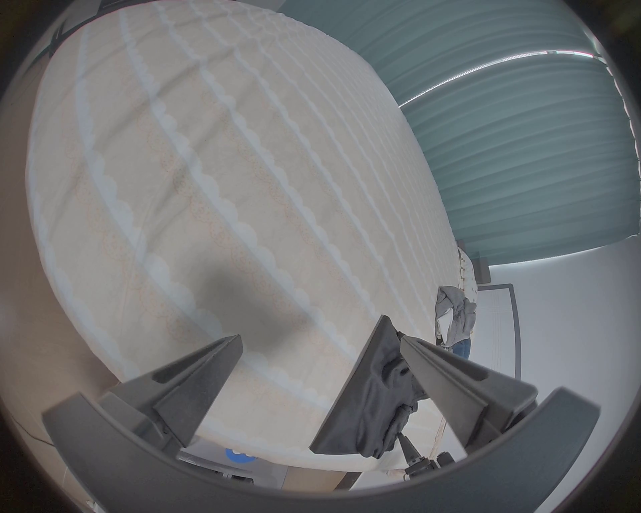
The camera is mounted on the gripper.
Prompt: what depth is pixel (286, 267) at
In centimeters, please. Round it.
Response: 18 cm

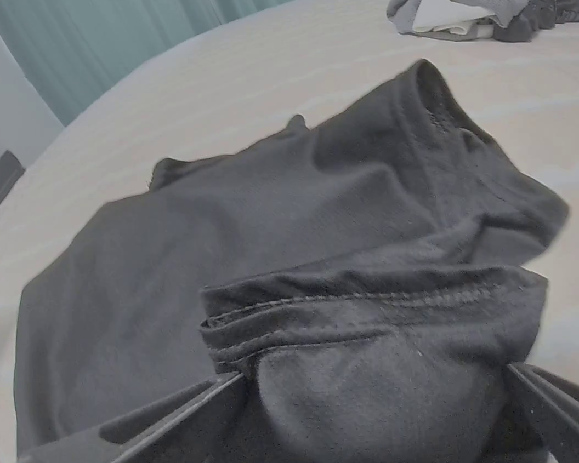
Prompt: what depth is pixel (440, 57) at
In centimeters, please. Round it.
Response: 23 cm

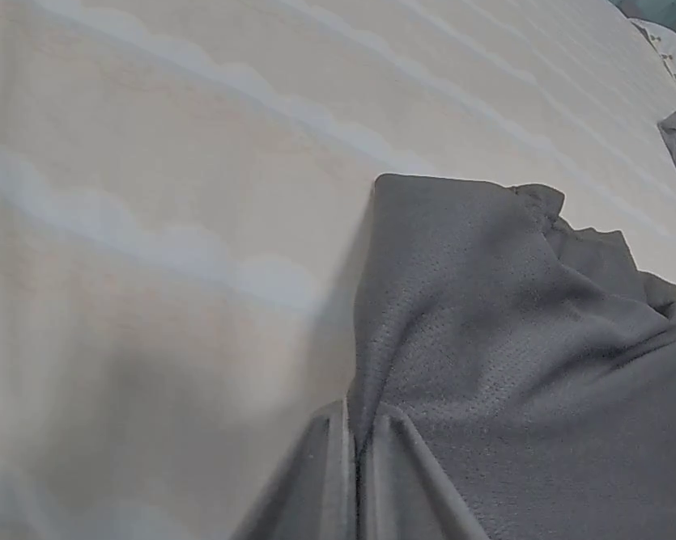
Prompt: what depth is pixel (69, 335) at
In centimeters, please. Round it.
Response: 10 cm

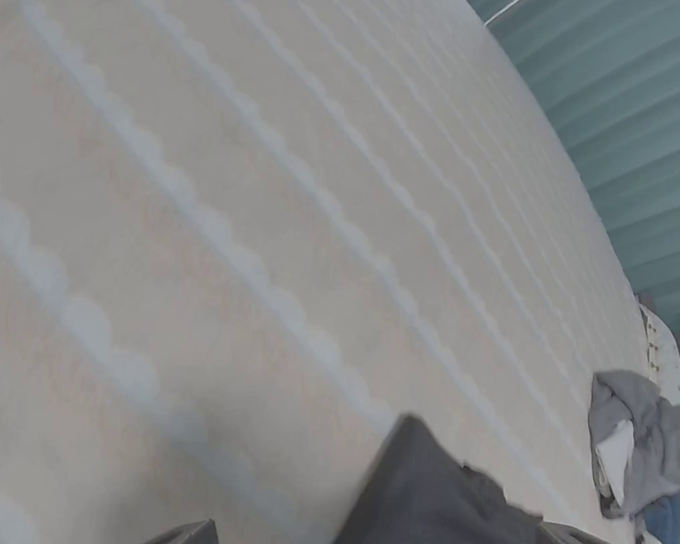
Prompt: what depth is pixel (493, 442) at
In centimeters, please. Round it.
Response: 24 cm

